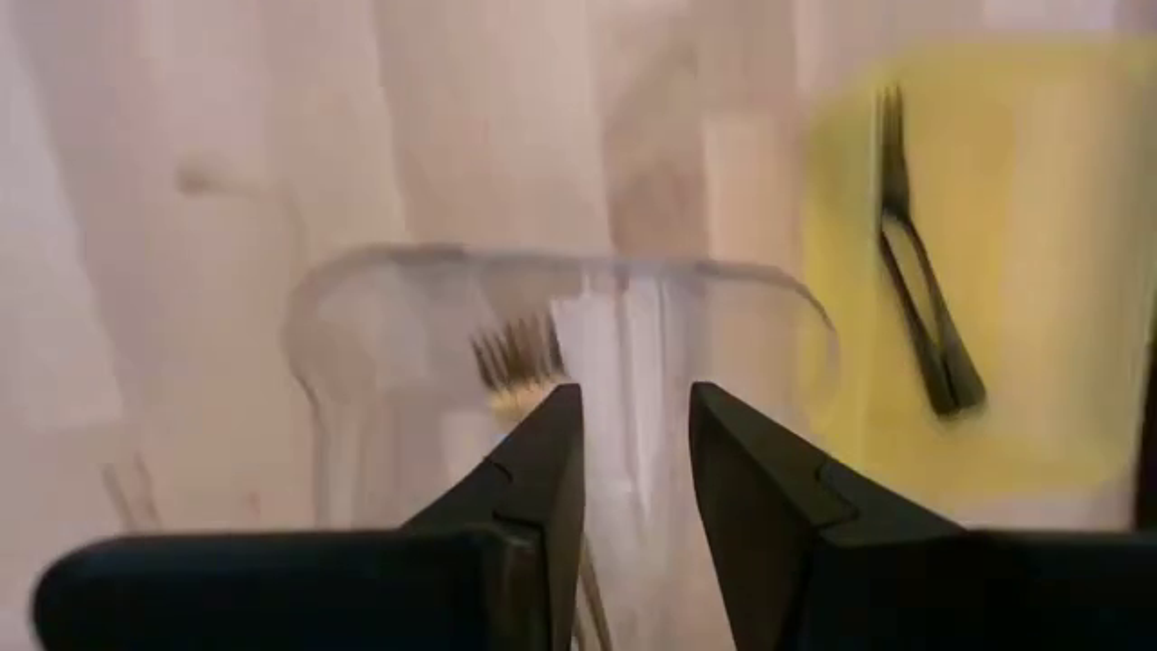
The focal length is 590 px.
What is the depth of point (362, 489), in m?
0.290
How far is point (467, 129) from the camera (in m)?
0.264
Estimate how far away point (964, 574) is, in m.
0.039
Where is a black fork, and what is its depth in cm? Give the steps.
Location: (953, 382)
Edges: (880, 136), (959, 411)
Apparent span = sqrt((959 - 880)^2 + (411 - 136)^2) = 286 px
True span: about 15.2 cm
Distance from the camera = focal length * true span / apparent span = 590 * 15.2 / 286 = 31.4 cm
